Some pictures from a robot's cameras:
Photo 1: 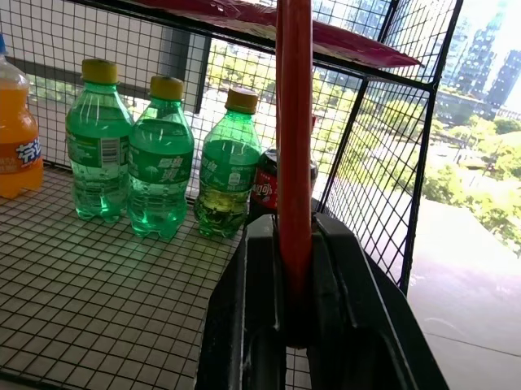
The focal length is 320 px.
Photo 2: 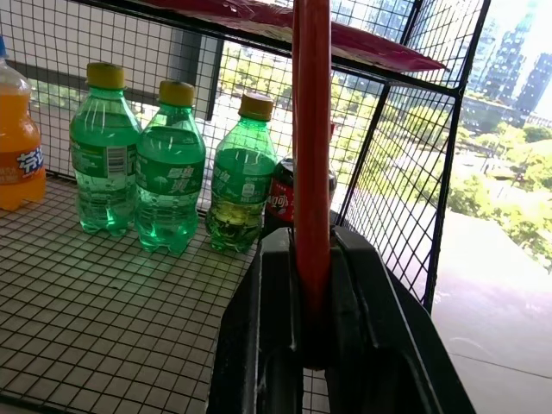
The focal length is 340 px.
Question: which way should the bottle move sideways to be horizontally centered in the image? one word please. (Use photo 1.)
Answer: right

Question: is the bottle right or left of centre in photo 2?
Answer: left

